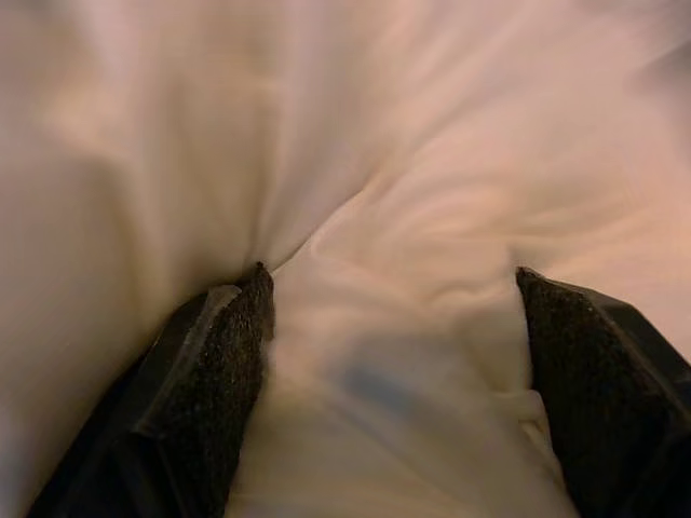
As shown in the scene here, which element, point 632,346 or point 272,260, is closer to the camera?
point 632,346

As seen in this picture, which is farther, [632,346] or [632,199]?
[632,199]

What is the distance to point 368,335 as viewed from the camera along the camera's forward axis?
0.092 meters

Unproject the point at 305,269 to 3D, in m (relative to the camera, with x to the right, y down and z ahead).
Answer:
(-0.009, 0.003, 0.100)

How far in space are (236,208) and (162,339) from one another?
3.3cm

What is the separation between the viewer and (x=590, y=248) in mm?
105

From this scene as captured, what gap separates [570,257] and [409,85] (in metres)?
0.057

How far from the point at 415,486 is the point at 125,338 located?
58mm

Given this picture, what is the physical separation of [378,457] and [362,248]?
0.143 ft

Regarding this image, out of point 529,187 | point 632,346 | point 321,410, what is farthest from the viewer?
point 529,187

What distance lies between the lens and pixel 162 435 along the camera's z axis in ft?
0.188

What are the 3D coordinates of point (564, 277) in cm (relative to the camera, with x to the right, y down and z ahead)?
(5.1, 0.5, 10.2)

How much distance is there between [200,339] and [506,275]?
0.227ft

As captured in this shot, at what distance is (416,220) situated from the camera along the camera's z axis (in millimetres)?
104

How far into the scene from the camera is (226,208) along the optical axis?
0.089m

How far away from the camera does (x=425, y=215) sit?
10.5cm

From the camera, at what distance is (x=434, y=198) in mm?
106

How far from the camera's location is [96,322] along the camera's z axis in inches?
2.82

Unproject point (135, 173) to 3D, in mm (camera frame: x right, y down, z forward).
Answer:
(-35, -14, 73)

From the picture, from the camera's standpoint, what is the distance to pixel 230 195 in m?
0.090

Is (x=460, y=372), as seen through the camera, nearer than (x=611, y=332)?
No

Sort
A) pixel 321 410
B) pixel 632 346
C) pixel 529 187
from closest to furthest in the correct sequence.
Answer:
pixel 632 346 → pixel 321 410 → pixel 529 187

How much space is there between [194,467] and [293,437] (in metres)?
0.024
